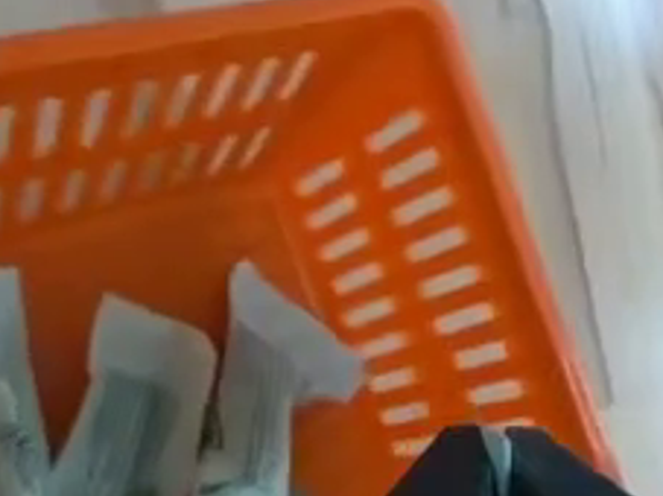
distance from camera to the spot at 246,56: 14.8 cm
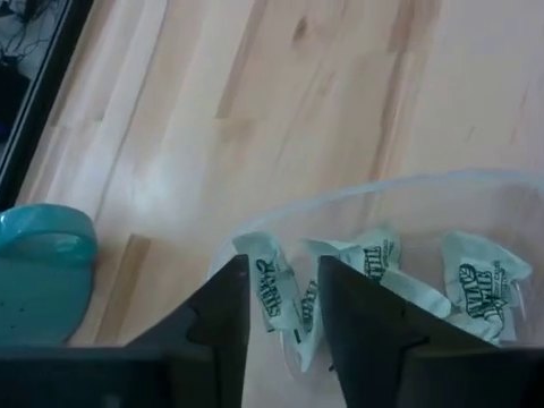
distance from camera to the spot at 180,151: 26.6 cm
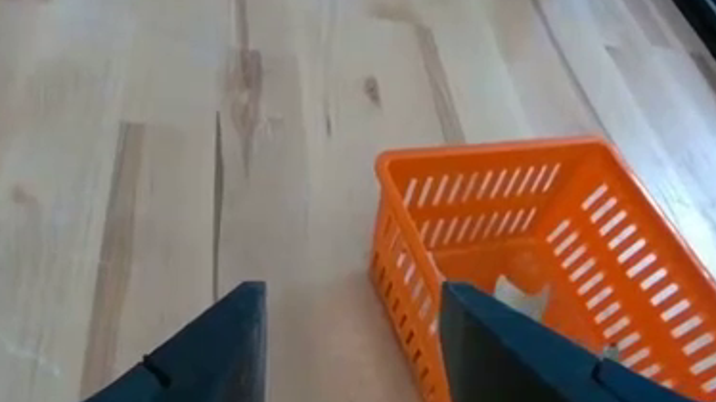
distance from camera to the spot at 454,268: 27.6 cm
